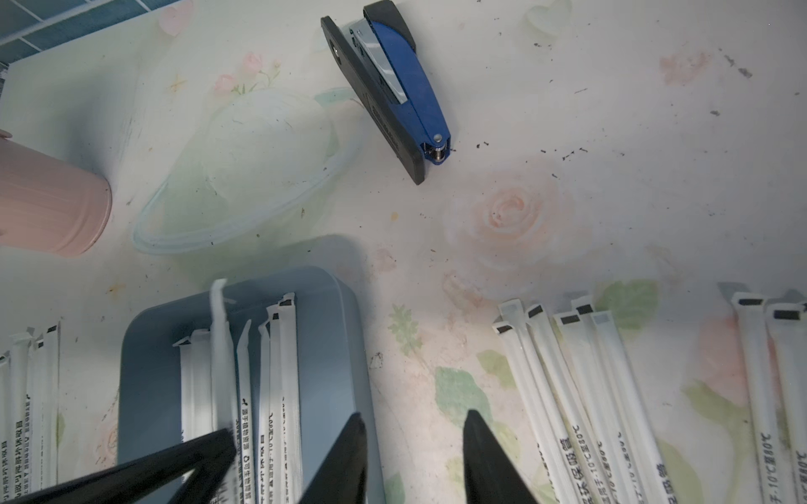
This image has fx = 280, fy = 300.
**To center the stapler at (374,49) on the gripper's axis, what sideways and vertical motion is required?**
It's 2.9cm to the left and 12.9cm up.

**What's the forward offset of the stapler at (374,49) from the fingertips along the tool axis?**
Still 22.3cm.

